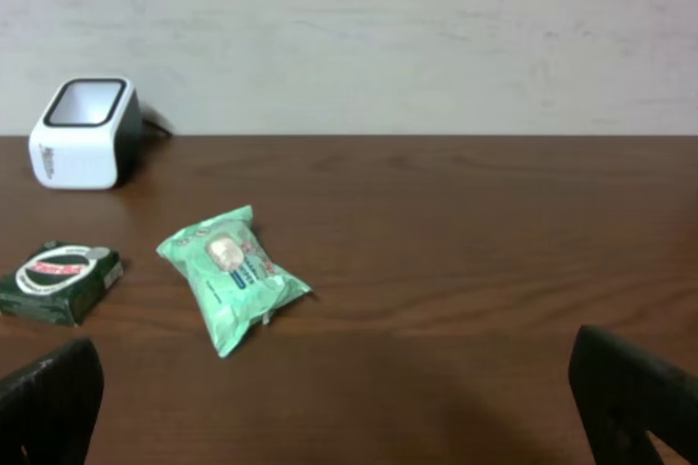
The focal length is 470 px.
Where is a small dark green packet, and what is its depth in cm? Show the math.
Position in the image: (57, 285)
Edges: (5, 276), (107, 289)
Apparent span = √((107 - 5)² + (289 - 276)²) = 103 px
Real span ≈ 7.1 cm
Distance from the camera = focal length × real span / apparent span = 470 × 7.1 / 103 = 32.4 cm
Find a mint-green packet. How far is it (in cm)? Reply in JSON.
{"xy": [241, 285], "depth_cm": 31.4}
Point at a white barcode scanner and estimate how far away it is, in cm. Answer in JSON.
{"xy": [86, 136], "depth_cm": 46.0}
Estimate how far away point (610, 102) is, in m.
0.60
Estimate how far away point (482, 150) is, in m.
0.57
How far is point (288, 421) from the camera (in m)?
0.26
